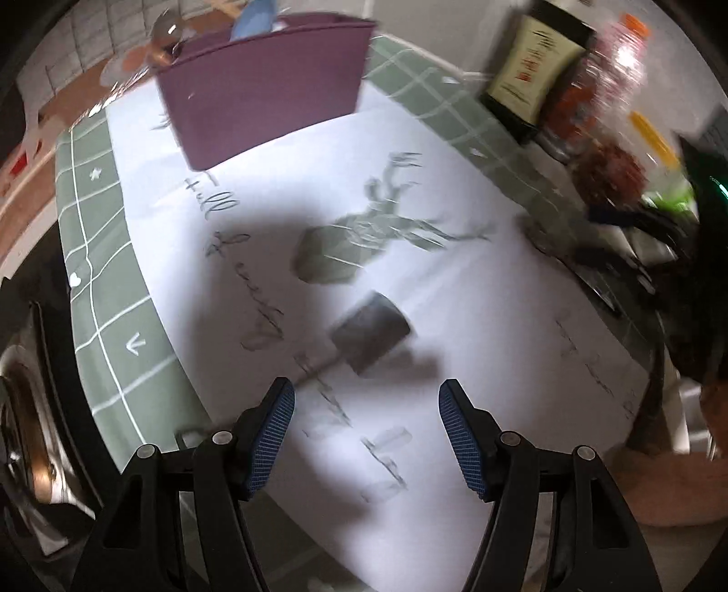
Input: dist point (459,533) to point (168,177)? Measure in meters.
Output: 0.344 m
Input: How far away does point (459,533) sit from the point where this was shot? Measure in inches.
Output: 5.0 in
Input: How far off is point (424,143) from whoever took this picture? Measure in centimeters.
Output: 23.7 cm
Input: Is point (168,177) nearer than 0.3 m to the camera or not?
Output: Yes
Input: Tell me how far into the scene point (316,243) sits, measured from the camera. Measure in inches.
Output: 7.0 in
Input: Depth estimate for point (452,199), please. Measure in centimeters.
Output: 21.4 cm
